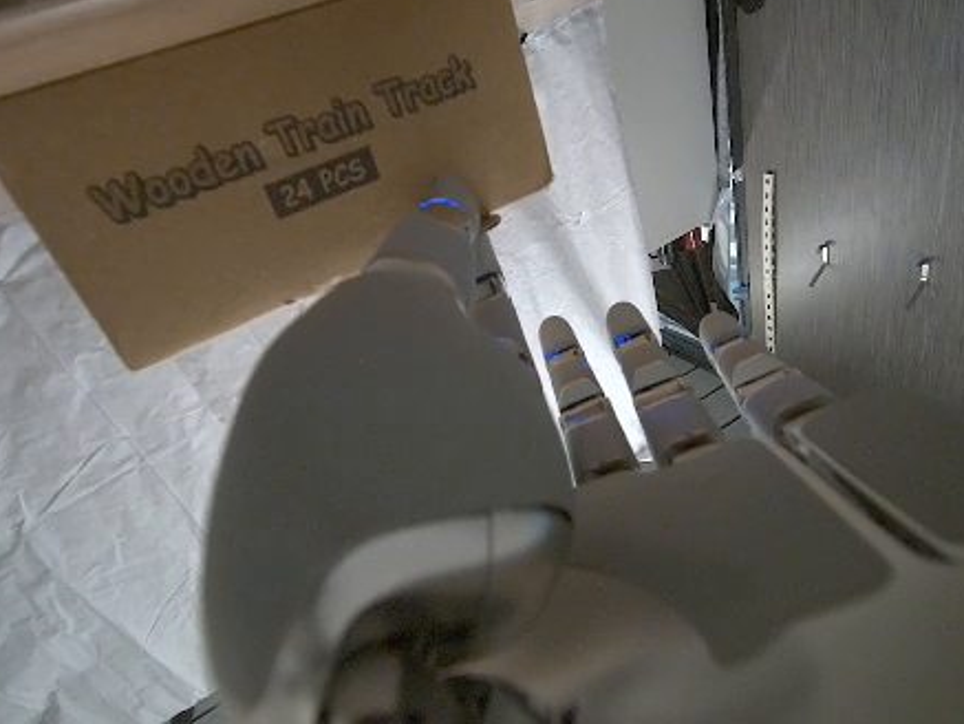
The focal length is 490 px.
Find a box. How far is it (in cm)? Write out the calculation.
Location: (215, 168)
Edges: (44, 241), (530, 93)
Span in the image = √((530 − 44)² + (241 − 93)²) = 508 px
Actual span ≈ 13.9 cm
Distance from the camera = focal length × actual span / span in the image = 490 × 13.9 / 508 = 13.4 cm
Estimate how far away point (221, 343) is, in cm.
76.7
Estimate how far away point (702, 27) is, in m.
1.593
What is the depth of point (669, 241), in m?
1.909
